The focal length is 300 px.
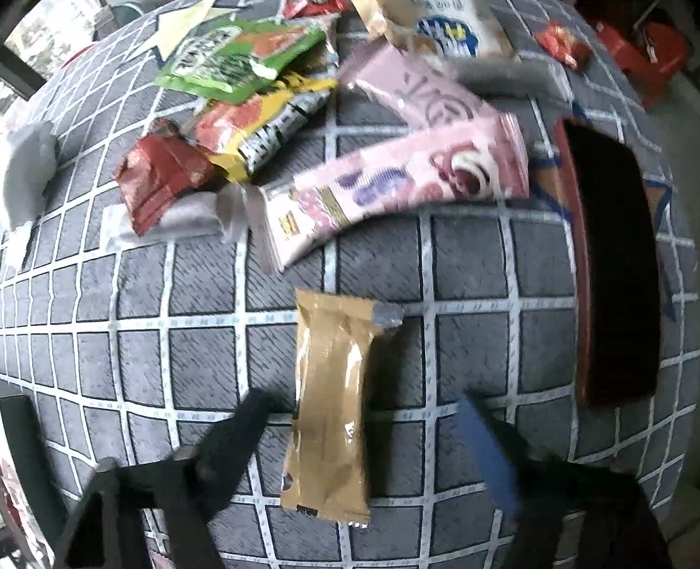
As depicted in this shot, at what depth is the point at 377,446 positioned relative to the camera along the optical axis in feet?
0.405

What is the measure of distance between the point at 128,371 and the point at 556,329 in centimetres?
23.6

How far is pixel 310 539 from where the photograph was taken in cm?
11.7

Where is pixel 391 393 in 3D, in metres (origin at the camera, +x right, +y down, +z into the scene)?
(0.018, 0.048, 0.127)

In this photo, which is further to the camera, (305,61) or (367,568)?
(305,61)

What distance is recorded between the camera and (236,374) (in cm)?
13.1

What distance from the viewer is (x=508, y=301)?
13.2 centimetres

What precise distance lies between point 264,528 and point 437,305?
152mm

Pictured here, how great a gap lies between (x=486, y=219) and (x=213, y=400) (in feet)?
0.534

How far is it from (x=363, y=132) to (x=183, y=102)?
0.128 meters

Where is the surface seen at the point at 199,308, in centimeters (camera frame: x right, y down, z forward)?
(-7.5, 1.1, 13.6)

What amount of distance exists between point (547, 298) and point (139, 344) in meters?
0.220

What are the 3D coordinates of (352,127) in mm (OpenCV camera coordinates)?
(1, -84, 145)

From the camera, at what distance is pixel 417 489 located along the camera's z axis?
0.392ft

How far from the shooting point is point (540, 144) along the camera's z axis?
14.3cm

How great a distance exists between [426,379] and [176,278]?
0.135 meters

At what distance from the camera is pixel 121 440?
0.125 m

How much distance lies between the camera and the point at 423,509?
117 millimetres

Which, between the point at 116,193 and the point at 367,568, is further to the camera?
the point at 116,193

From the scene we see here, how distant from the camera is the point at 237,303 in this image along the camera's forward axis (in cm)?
13.5
